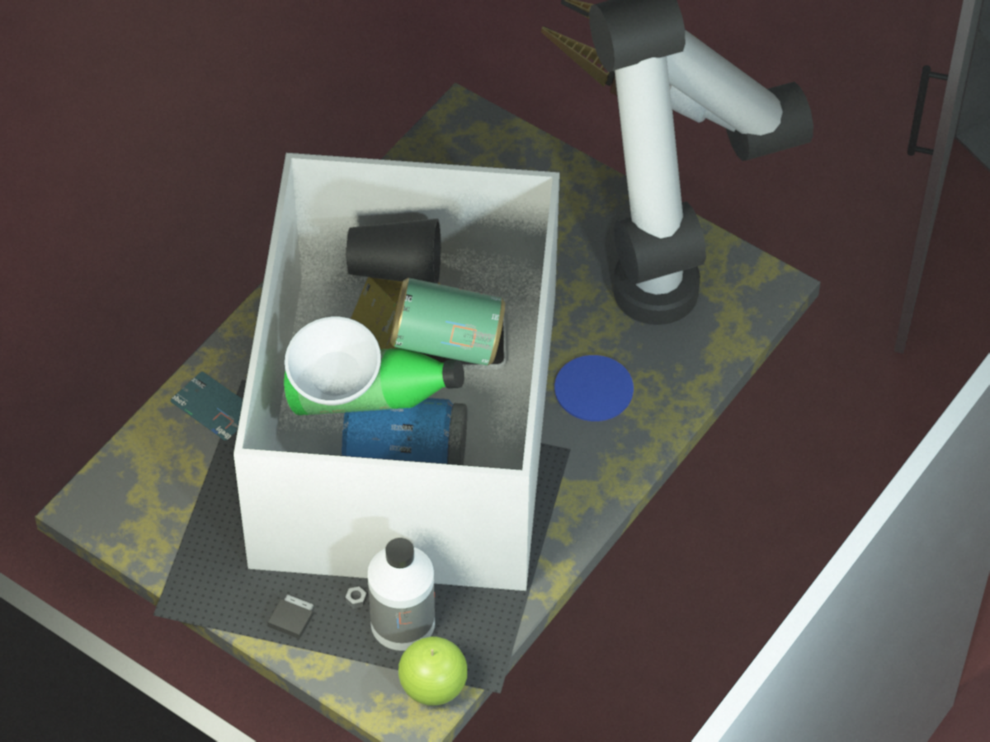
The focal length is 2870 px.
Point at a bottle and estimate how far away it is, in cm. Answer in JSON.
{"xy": [401, 594], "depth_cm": 295.2}
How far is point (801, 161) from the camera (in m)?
4.370
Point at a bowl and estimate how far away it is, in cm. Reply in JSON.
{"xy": [332, 360], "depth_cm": 305.5}
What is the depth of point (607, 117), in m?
4.420
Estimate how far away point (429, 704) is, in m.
2.971
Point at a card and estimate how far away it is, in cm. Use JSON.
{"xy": [210, 405], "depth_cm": 321.9}
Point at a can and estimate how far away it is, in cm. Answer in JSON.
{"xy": [448, 321], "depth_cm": 300.4}
